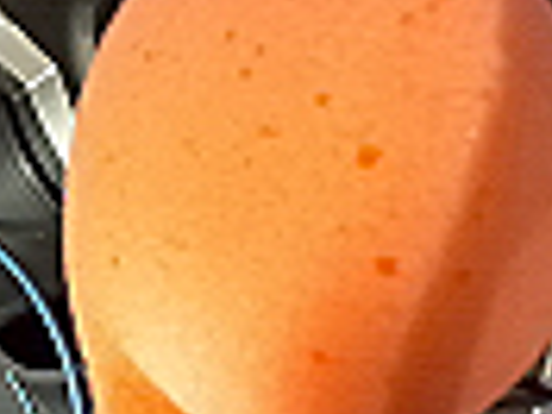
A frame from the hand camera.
how far apart the surface at <9, 392> and the surface at <15, 172>
Reply in plain English.
=> Approximately 22.8 cm.
how far apart the surface at <53, 235> and the surface at <21, 15>
Reply in plain English.
=> Approximately 9.2 cm.
how far apart the surface at <9, 21> and the surface at <84, 47>
Reply in plain English.
=> Approximately 3.0 cm.
Which is closer: the surface at <536, 385>, the surface at <21, 15>? Reply in plain English.
=> the surface at <21, 15>
